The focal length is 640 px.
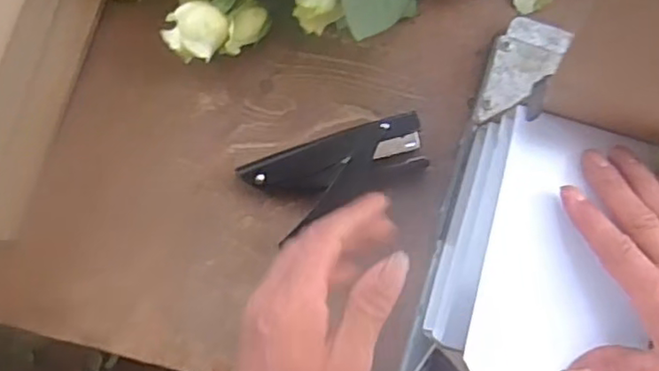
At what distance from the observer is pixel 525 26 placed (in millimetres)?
529

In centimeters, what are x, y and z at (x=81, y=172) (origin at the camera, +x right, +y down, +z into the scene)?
(-20.3, -1.2, 54.5)

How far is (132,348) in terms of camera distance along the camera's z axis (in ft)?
1.738

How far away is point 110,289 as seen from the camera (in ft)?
1.763

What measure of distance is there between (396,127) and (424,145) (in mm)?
33

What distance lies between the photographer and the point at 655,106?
0.380m

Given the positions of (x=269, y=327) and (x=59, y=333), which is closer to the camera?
(x=269, y=327)

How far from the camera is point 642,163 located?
1.338 ft

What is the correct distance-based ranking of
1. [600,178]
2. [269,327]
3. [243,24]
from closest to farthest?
1. [269,327]
2. [600,178]
3. [243,24]

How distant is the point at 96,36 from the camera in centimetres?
54.7

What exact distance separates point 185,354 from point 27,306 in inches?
5.22

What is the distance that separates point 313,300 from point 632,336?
0.689 ft

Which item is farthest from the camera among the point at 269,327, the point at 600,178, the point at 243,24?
the point at 243,24

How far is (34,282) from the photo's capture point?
540mm

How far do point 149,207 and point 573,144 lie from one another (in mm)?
343

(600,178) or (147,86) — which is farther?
(147,86)

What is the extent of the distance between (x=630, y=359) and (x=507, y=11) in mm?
319

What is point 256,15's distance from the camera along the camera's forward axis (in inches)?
20.35

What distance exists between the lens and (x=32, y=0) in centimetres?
50.2

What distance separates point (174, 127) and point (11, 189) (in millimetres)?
133

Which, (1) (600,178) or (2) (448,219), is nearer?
(1) (600,178)

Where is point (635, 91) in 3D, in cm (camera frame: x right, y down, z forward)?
(18.9, -5.8, 37.6)

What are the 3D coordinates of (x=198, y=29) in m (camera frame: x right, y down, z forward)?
(-0.099, -0.120, 0.493)
